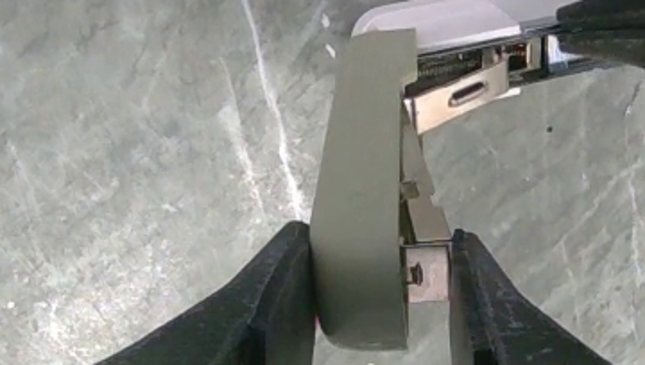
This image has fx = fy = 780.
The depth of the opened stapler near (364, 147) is 160 mm.
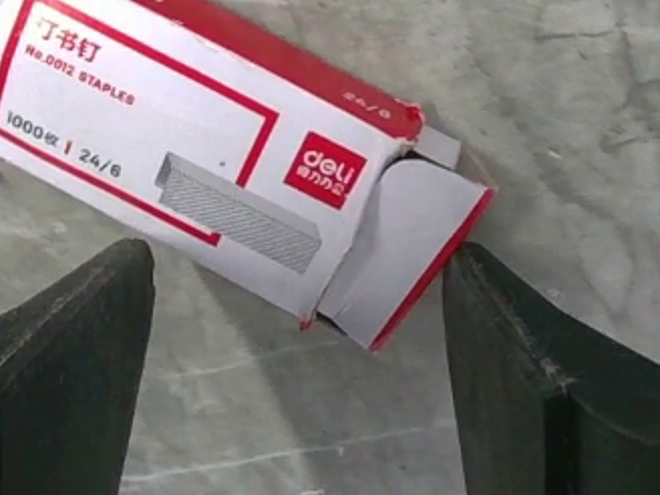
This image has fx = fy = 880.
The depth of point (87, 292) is 116 mm.
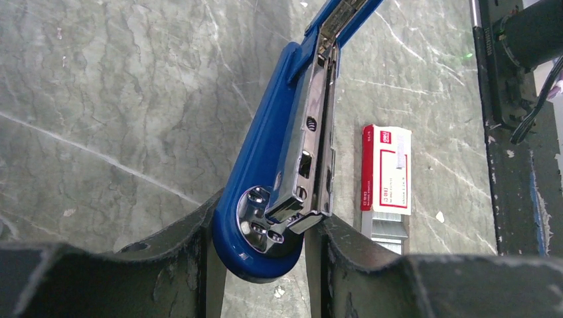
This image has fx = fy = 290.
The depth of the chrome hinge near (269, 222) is 103 mm.
